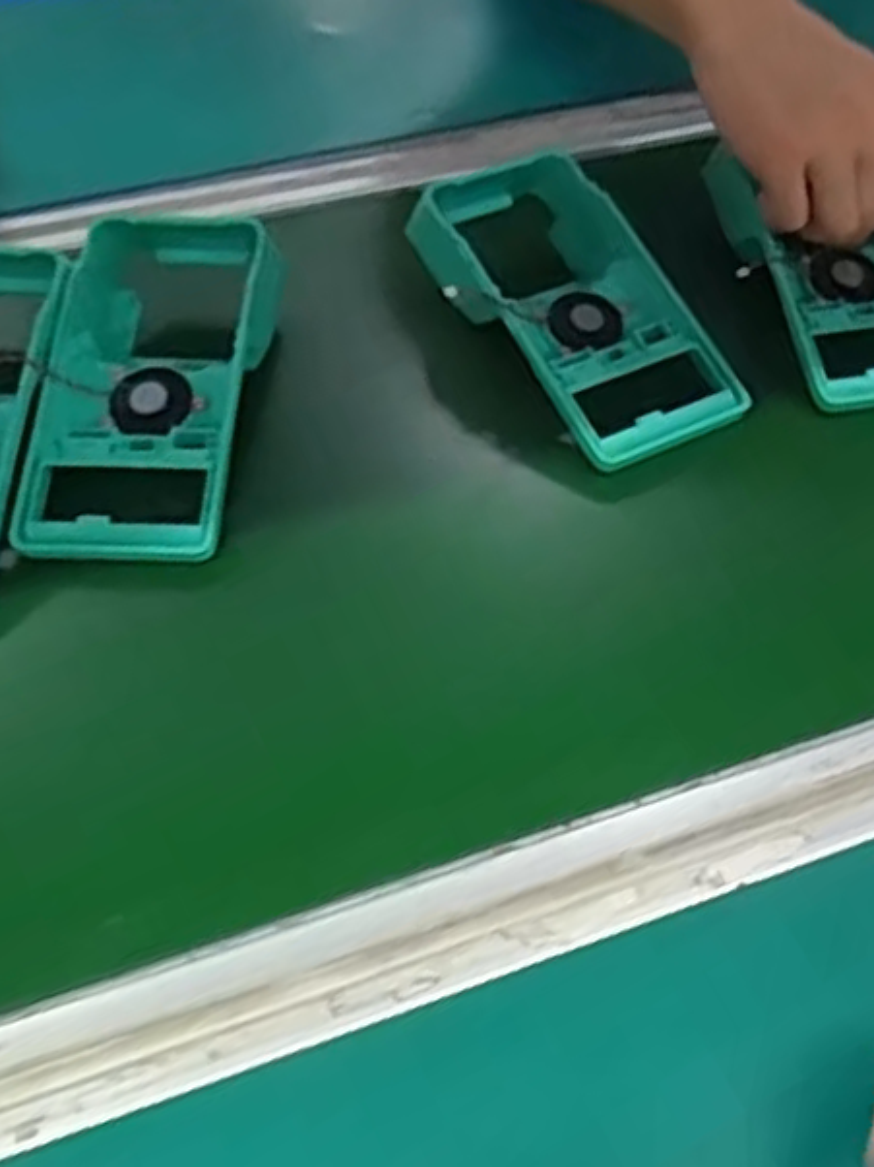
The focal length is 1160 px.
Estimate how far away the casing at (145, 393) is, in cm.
49.3
